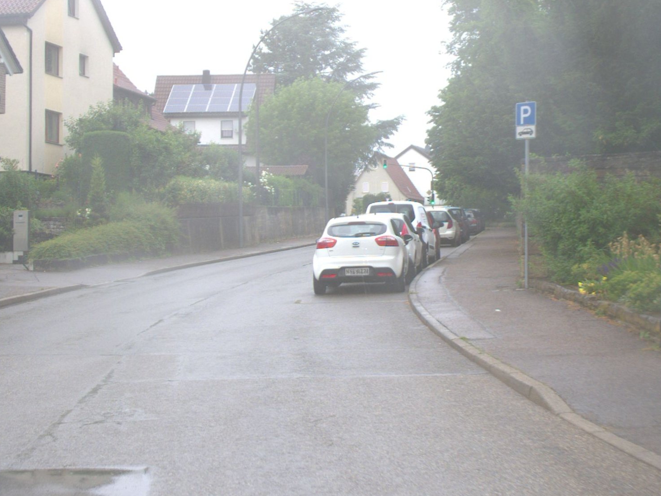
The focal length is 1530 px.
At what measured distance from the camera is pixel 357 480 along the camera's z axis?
901 cm

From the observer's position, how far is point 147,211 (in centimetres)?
5105

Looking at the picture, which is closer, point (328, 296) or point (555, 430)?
point (555, 430)

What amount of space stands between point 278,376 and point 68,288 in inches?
702

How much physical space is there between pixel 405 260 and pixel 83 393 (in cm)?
1553

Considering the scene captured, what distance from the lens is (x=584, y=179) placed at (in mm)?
23638

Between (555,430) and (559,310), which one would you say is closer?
(555,430)

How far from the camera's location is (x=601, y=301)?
20.5 meters

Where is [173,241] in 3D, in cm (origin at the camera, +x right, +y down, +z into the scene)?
(-520, -19, 5088)

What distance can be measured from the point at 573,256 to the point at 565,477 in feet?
50.6

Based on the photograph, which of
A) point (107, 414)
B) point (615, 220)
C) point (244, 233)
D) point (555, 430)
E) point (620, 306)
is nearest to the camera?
point (555, 430)

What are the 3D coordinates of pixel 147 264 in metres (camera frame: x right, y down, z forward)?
(-5.02, 0.44, 41.96)

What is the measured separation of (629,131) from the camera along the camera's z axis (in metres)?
28.1

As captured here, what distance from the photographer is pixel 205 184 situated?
57819 mm

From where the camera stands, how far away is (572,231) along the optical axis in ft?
78.9

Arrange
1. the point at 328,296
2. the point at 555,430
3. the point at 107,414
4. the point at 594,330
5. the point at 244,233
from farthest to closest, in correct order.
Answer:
the point at 244,233 > the point at 328,296 > the point at 594,330 > the point at 107,414 > the point at 555,430

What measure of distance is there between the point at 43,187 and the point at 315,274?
23288mm

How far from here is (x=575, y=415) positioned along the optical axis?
11.4 m

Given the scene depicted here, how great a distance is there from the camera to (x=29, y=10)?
6129 centimetres

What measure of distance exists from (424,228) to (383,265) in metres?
5.36

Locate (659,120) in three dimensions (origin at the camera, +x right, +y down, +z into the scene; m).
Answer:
(6.02, -2.31, 28.01)

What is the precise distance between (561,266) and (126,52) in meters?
48.1

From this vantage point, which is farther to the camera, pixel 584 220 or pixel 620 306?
pixel 584 220
